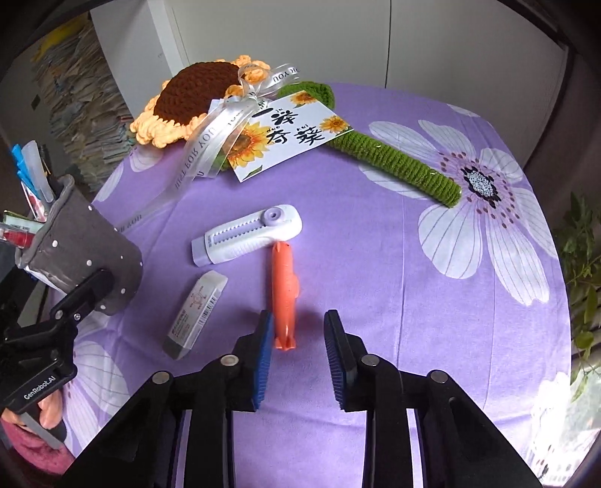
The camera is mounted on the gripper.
Using screen coordinates where y increases downward, is the dy needed to move a cursor from the card at x=289, y=131 to the white eraser positive or negative?
Answer: positive
A crop window is centered on the crocheted sunflower. To re-center it on the card at x=289, y=131, which way should it slide, left or right?
Answer: right
A cursor meant for the card at x=289, y=131 was placed on the crocheted sunflower by mistake. Which direction, as seen in this photo, corrects it: left or right?
Answer: right
Which of the white eraser or the lilac-and-white correction tape would a wiper moving downward from the image's top border reach sooner?
Answer: the lilac-and-white correction tape
